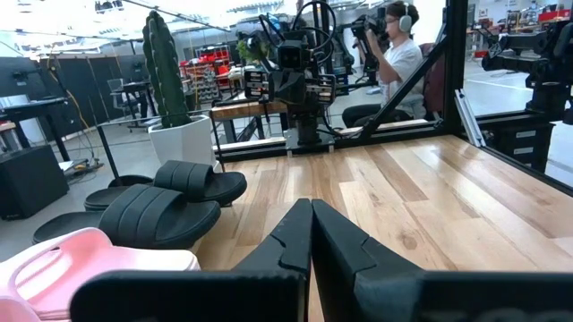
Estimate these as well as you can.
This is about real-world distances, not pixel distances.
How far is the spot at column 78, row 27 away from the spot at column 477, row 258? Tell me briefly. Best guess: 558.5 cm.
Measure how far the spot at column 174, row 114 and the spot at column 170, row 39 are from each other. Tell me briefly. Best guess: 15.1 cm.
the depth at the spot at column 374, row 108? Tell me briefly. 228.3 cm, roughly.
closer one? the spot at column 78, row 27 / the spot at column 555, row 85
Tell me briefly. Should be the spot at column 555, row 85.
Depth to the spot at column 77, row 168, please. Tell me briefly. Somewhere near 369.6 cm.
